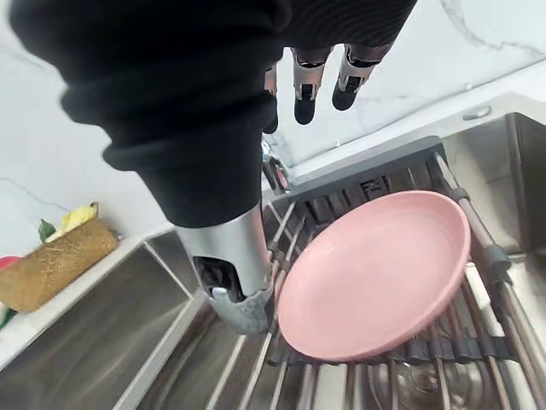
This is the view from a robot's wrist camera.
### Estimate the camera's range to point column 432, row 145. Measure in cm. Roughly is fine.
The z-distance from the camera to point column 432, row 145 is 32 centimeters.

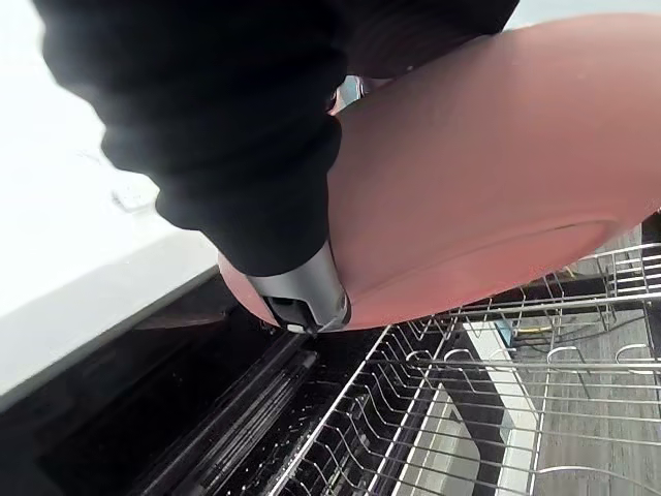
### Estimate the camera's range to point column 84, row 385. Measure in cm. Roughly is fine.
The z-distance from the camera to point column 84, row 385 is 20 centimeters.

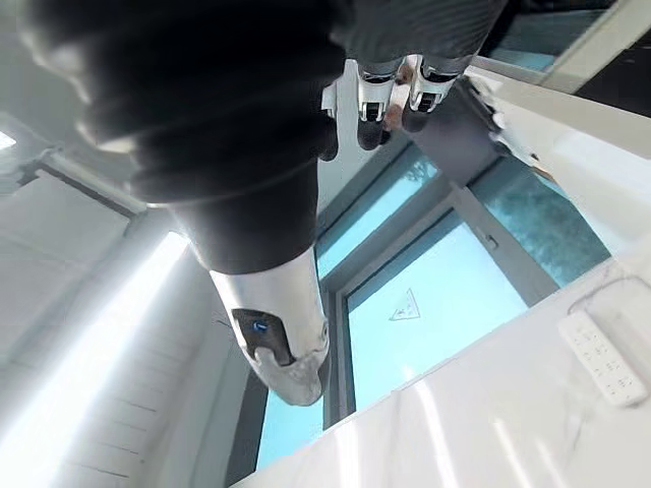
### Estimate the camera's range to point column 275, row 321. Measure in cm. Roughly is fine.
The z-distance from the camera to point column 275, row 321 is 7 centimeters.

